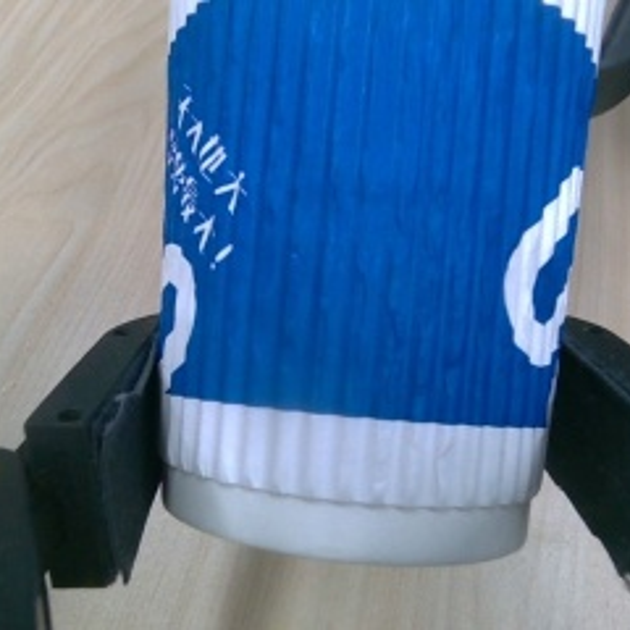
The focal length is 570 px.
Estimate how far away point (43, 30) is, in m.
0.257
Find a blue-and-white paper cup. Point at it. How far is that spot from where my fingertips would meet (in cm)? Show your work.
Where the fingertips would meet: pixel (345, 353), depth ≈ 11.4 cm
Blue-and-white paper cup: pixel (379, 119), depth ≈ 6.0 cm
Ahead = object depth - fingertip depth = 6.0 - 11.4 = -5.4 cm
Right of the fingertips ≈ -0.1 cm
Down from the fingertips ≈ -2.8 cm
Distance = sqrt(ahead^2 + right^2 + down^2) = sqrt((-5.4)^2 + (-0.1)^2 + (-2.8)^2) = 6.1 cm
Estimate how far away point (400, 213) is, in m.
0.061
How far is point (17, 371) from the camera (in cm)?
17.1
